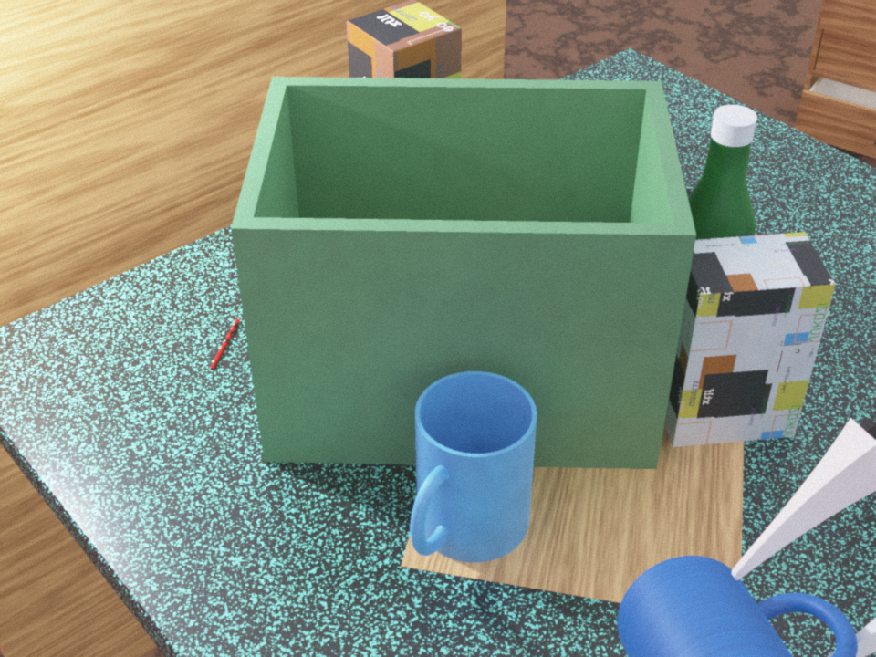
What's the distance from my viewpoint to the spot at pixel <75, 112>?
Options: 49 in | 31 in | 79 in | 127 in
49 in
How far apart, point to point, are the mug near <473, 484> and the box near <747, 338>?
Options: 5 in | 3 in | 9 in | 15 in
9 in
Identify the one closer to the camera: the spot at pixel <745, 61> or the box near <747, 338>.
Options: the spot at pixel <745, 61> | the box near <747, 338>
the box near <747, 338>
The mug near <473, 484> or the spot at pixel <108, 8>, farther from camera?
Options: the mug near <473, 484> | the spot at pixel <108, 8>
the spot at pixel <108, 8>
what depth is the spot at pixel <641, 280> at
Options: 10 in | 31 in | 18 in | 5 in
31 in
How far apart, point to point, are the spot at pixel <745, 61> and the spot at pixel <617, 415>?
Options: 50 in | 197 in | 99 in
99 in
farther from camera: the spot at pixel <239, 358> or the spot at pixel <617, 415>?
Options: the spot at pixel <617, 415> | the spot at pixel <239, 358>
the spot at pixel <239, 358>
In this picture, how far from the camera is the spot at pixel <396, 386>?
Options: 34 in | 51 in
34 in
